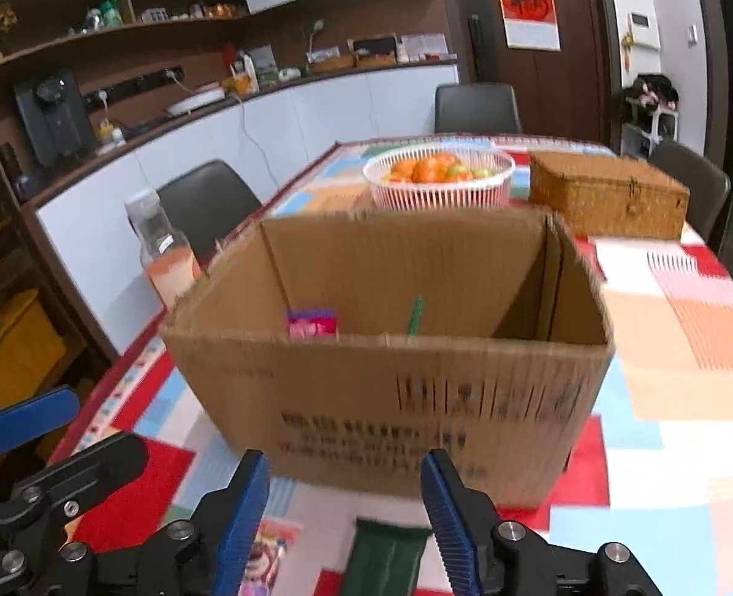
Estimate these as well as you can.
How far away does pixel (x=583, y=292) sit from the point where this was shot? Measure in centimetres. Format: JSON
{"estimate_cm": 17.5}
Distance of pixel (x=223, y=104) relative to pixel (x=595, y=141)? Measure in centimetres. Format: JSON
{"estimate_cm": 214.5}
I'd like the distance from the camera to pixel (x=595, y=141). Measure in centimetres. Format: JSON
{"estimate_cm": 197.4}
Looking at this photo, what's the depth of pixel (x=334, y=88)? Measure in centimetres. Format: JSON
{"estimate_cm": 180.5}
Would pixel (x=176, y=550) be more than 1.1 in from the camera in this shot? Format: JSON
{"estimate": true}
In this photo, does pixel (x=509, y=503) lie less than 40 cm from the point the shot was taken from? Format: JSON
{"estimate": true}
